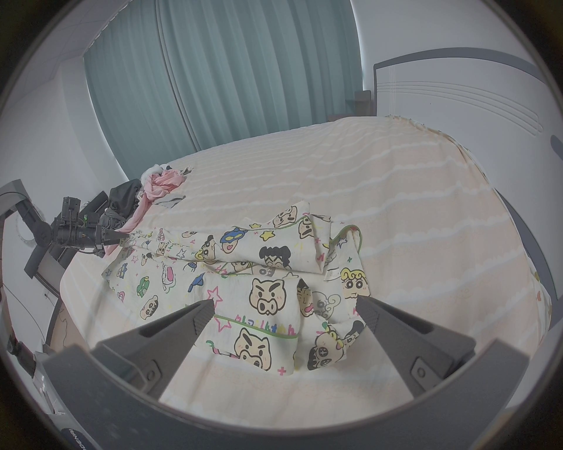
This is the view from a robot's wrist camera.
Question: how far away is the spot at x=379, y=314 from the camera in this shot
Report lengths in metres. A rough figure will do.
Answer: ~0.06 metres

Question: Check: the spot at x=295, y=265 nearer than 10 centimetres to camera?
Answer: no

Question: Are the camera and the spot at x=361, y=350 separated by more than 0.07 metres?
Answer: yes

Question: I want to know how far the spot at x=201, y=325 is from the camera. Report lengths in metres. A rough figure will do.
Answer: ~0.07 metres

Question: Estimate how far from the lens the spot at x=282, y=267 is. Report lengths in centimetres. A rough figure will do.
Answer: ~20 centimetres

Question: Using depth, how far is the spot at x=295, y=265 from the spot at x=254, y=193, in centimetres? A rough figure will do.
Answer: ~26 centimetres

